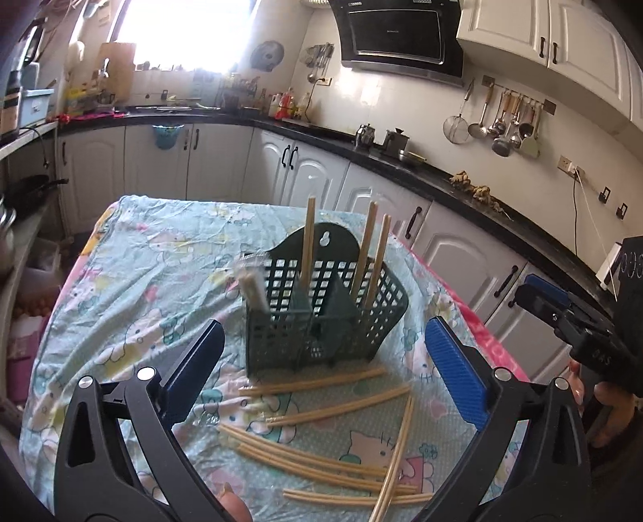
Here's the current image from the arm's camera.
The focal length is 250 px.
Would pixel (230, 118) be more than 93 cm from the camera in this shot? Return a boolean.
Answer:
true
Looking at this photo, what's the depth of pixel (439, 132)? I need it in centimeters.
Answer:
115.2 cm
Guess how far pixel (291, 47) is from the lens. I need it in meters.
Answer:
1.607 m
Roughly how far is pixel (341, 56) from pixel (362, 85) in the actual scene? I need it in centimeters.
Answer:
28.5 cm
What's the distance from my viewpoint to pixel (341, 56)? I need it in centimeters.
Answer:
133.9 cm
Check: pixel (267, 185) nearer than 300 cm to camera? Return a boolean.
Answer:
true
